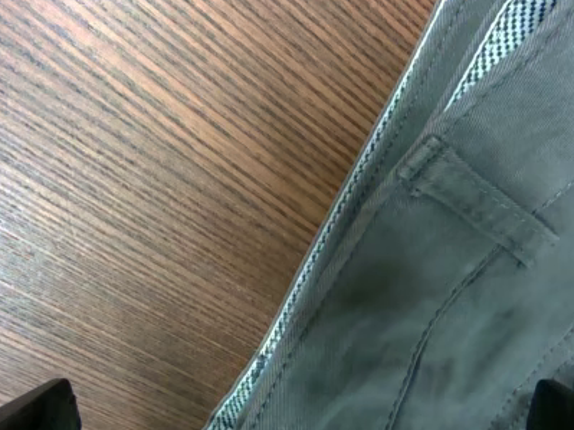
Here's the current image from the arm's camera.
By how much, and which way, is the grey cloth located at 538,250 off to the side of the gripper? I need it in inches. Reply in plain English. Seen from the wrist camera, the grey cloth located at 538,250 is offset from the fingertips by 2.9 inches to the right.
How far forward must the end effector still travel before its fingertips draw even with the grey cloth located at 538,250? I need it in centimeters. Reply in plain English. Along the tool axis, the grey cloth located at 538,250 sits beyond the tool tip by 6.0 centimeters.
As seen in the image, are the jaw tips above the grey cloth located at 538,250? No.
